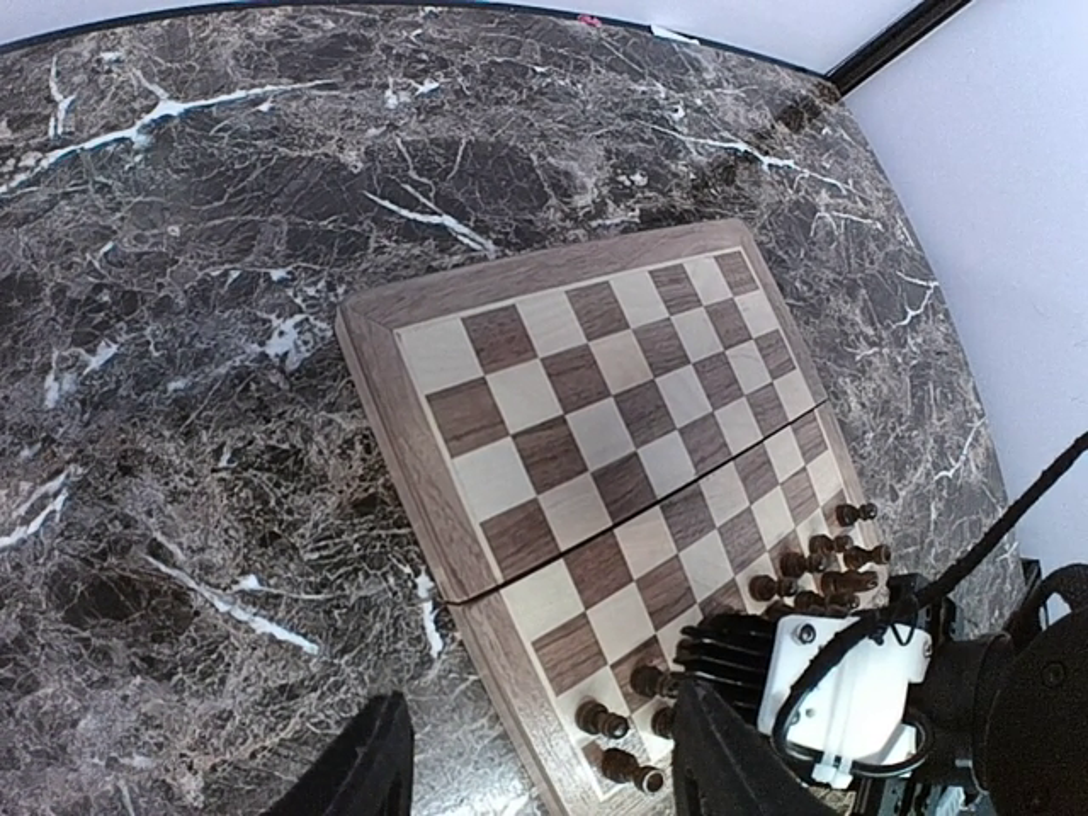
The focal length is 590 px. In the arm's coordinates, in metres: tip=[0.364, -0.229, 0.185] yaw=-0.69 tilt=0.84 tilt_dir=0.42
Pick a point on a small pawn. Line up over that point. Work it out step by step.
Small pawn: at (847, 514)
Going straight down, the gripper lands at: (371, 641)
Offset right in the picture ≈ 0.290 m
Offset up in the picture ≈ 0.060 m
Picture right, in the arm's axes = (cos(yaw), sin(yaw)) = (cos(-0.69), sin(-0.69)) = (0.771, -0.637)
Picture up, in the arm's axes = (-sin(yaw), cos(yaw)) = (0.637, 0.771)
Move = offset right × picture right + offset up × picture up = 0.290 × (0.771, -0.637) + 0.060 × (0.637, 0.771) = (0.262, -0.138) m
Target = tip + move = (0.364, -0.229) + (0.262, -0.138) = (0.626, -0.367) m
Distance to move = √(0.262² + (-0.138)²) = 0.296 m
Already lined up (within 0.02 m)? 0.296 ≥ 0.02, so no
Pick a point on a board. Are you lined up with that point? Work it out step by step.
Board: at (546, 391)
Going straight down, the gripper lands at: (371, 641)
Offset right in the picture ≈ 0.073 m
Offset up in the picture ≈ 0.117 m
Picture right, in the arm's axes = (cos(yaw), sin(yaw)) = (cos(-0.69), sin(-0.69)) = (0.771, -0.637)
Picture up, in the arm's axes = (-sin(yaw), cos(yaw)) = (0.637, 0.771)
Move = offset right × picture right + offset up × picture up = 0.073 × (0.771, -0.637) + 0.117 × (0.637, 0.771) = (0.131, 0.044) m
Target = tip + move = (0.364, -0.229) + (0.131, 0.044) = (0.495, -0.185) m
Distance to move = √(0.131² + 0.044²) = 0.138 m
Lined up (within 0.02 m)? 0.138 ≥ 0.02, so no
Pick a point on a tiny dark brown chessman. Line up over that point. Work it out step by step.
Tiny dark brown chessman: at (595, 718)
Going straight down, the gripper lands at: (371, 641)
Offset right in the picture ≈ 0.091 m
Offset up in the picture ≈ -0.035 m
Picture right, in the arm's axes = (cos(yaw), sin(yaw)) = (cos(-0.69), sin(-0.69)) = (0.771, -0.637)
Picture up, in the arm's axes = (-sin(yaw), cos(yaw)) = (0.637, 0.771)
Move = offset right × picture right + offset up × picture up = 0.091 × (0.771, -0.637) + (-0.035) × (0.637, 0.771) = (0.048, -0.085) m
Target = tip + move = (0.364, -0.229) + (0.048, -0.085) = (0.412, -0.314) m
Distance to move = √(0.048² + (-0.085)²) = 0.098 m
Already lined up (within 0.02 m)? 0.098 ≥ 0.02, so no
